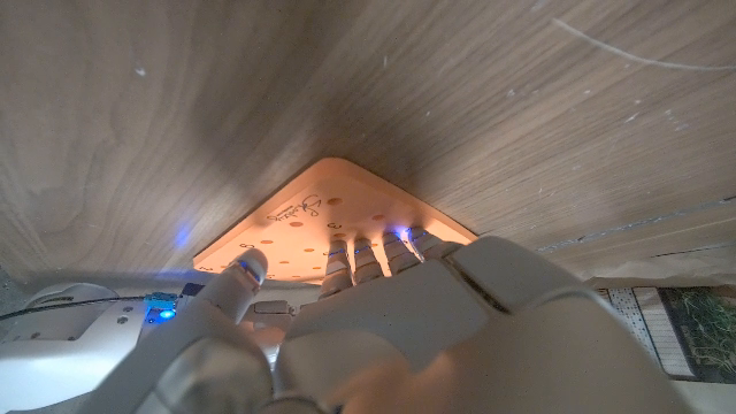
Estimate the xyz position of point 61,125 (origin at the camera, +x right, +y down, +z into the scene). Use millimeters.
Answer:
(-124, -34, 106)

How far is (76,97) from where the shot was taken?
9.6 cm

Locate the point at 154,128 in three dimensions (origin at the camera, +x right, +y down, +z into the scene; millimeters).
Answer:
(-89, -34, 109)

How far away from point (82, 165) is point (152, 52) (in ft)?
0.275

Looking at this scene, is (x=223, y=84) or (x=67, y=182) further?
(x=67, y=182)

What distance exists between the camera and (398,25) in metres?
0.082

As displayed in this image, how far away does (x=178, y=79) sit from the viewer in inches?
3.64

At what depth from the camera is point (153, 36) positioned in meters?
0.080

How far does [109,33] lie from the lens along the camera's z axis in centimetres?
7.9

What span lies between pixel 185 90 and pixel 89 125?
50mm

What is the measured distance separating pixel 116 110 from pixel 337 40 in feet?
0.302

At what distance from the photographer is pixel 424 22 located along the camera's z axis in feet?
0.267

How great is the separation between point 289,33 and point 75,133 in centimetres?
10.6

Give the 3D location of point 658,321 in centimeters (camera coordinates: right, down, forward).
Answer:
(50.9, 17.0, 44.0)

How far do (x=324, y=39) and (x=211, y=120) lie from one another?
0.059 meters

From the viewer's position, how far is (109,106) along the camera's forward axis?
0.328 ft

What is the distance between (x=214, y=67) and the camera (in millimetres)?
90

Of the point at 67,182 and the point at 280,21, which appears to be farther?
the point at 67,182

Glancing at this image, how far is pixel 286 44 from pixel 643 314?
67.8 centimetres

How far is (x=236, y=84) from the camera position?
95 millimetres
